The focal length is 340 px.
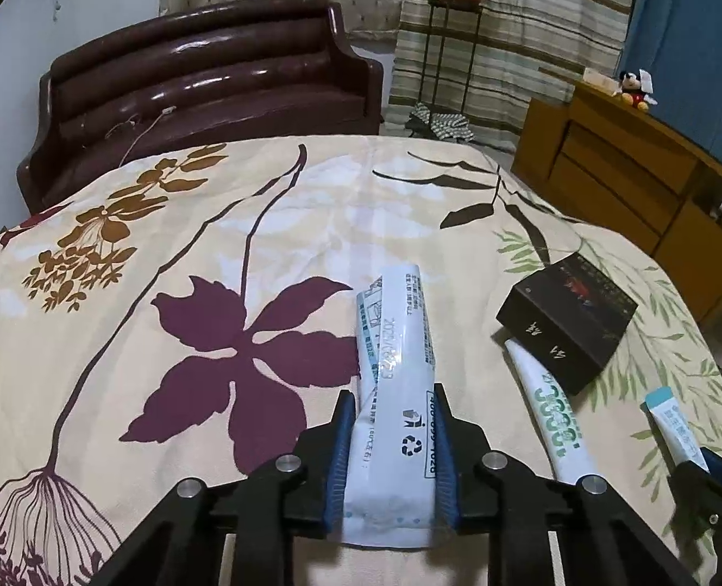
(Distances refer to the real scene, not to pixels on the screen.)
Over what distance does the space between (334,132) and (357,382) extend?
5.627ft

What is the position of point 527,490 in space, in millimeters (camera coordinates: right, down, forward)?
(37, 44, 59)

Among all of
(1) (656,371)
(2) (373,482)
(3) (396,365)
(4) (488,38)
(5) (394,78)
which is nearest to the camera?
(2) (373,482)

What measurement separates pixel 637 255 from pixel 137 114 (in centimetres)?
206.3

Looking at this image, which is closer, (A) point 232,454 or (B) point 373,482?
(B) point 373,482

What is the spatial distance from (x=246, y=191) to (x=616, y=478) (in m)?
0.314

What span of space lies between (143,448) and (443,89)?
2208 millimetres

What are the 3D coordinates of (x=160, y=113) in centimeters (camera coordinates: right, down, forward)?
(-109.8, -98.1, 136.7)

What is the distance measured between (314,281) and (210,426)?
91mm

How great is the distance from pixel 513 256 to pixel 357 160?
0.649ft

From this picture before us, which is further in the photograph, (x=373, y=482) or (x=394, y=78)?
(x=394, y=78)

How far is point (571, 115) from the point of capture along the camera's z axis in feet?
3.776

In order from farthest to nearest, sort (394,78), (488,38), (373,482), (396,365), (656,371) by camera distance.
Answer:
(394,78) > (488,38) > (656,371) > (396,365) > (373,482)

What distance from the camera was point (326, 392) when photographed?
0.435ft

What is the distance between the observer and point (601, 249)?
0.223 metres

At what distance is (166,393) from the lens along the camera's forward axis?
0.416ft

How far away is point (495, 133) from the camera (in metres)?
1.915

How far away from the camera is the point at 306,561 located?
0.085m

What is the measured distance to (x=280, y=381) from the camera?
0.442 feet

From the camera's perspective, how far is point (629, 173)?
0.952 m

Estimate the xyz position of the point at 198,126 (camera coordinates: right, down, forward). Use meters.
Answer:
(-0.742, -0.756, 1.239)

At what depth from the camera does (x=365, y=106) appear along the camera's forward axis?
1571 mm

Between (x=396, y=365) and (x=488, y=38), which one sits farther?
(x=488, y=38)
